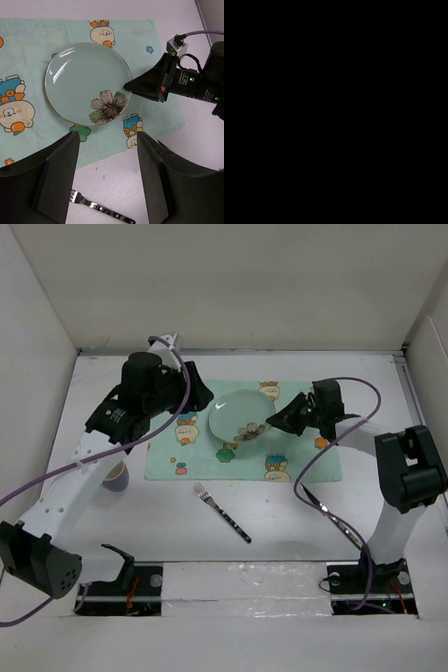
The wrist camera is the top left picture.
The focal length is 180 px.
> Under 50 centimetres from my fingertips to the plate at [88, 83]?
yes
